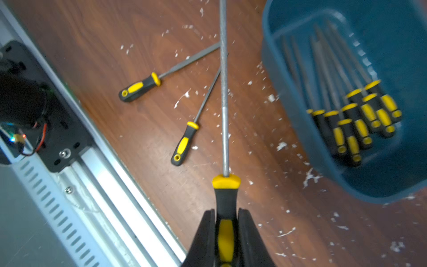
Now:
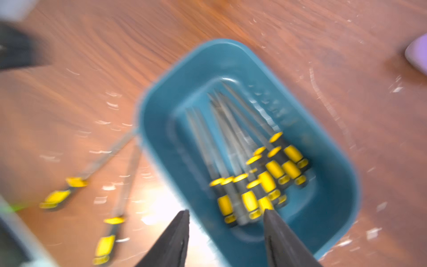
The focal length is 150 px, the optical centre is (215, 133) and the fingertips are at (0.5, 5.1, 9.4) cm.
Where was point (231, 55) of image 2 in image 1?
out of view
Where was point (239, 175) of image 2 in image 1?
[331, 111]
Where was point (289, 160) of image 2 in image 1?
[383, 108]
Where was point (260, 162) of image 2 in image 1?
[354, 103]
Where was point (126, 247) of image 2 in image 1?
[198, 154]
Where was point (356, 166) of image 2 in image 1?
out of view
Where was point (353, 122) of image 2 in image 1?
out of view
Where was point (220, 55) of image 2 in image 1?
out of view
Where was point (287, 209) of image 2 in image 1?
[371, 152]
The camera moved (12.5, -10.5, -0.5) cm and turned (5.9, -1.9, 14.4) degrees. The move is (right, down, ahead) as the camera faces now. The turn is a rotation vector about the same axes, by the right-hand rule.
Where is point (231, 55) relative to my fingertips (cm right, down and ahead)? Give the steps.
Match in image 1: out of view, so can't triangulate
Depth: about 20.4 cm
Right of the camera: about 2.1 cm
Down from the camera: about -10.0 cm
From the fingertips = (right, down, depth) - fingertips = (2.1, -10.0, 20.4) - (0.5, 5.1, 9.4) = (1.6, -15.1, 11.0) cm
Between the fingers? no
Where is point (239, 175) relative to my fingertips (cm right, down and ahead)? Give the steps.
Match in image 1: (331, 111)
Lens distortion: small
Corrected for the turn = (331, 111) rotated by (-5.9, 1.9, -14.4) degrees = (329, 97)
Parallax in x = 329 - 239 = 90 px
Pixels from centre = 329 - 215 = 114 px
Depth = (focal length * move right - pixels from centre * move ahead) / parallax = (150 * 12.5 - 114 * (-0.5)) / 90 = (1875 - (-57)) / 90 = 1932 / 90 = 21.5 cm
Right of the camera: about 3.4 cm
Down from the camera: about 5.6 cm
From the fingertips = (right, down, depth) - fingertips = (3.4, 5.6, 21.5) - (0.5, 5.1, 9.4) = (2.9, 0.5, 12.1) cm
Between the fingers? no
